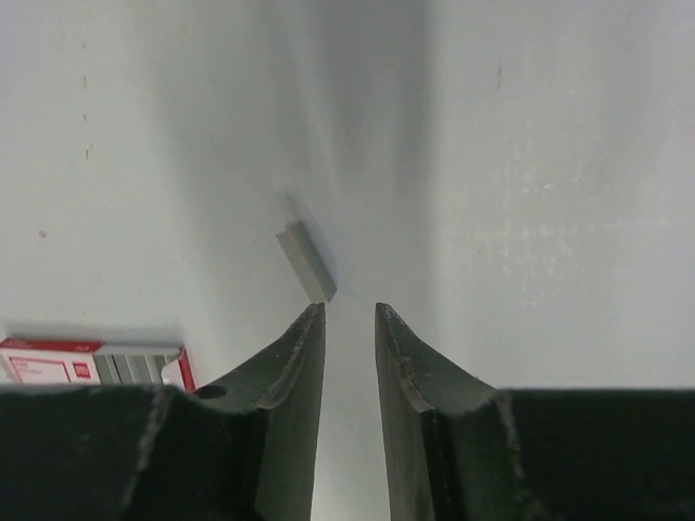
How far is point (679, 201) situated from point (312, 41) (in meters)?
0.14

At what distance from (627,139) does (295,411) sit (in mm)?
145

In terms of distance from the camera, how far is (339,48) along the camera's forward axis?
0.15 metres

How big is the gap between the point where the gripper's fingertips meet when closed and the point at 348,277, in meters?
0.04

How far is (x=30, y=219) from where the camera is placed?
0.710ft

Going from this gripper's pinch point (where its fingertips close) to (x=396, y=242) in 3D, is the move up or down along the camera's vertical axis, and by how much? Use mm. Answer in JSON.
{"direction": "up", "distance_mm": 26}

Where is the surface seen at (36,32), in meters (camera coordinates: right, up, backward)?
(-0.134, 0.098, -0.178)

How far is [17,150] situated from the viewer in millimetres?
202

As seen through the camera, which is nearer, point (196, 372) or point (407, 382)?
point (407, 382)

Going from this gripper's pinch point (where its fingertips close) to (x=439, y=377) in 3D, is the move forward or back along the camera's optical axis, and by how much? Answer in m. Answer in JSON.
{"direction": "back", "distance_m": 0.068}

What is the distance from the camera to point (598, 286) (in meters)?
0.17

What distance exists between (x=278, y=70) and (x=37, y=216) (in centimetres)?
15.1

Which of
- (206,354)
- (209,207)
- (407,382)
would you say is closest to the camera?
(407,382)

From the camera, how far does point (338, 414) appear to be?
219 mm

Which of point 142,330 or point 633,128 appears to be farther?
point 142,330

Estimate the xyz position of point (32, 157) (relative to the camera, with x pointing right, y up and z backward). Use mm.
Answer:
(-154, 51, -202)

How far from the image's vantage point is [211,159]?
0.18m

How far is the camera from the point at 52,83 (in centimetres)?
18.5

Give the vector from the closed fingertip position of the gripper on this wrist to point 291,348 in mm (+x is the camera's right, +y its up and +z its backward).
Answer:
(-13, -3, 51)

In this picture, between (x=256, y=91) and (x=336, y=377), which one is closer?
(x=256, y=91)

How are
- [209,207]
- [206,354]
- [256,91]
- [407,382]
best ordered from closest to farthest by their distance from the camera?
[407,382]
[256,91]
[209,207]
[206,354]

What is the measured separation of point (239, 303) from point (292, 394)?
0.14 meters

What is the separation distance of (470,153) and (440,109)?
0.02 meters

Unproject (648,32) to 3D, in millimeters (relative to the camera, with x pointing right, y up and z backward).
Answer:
(94, 74, -134)

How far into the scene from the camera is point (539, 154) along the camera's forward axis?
154 mm

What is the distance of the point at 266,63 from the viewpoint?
0.532ft

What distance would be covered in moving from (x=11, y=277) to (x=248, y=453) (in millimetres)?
256
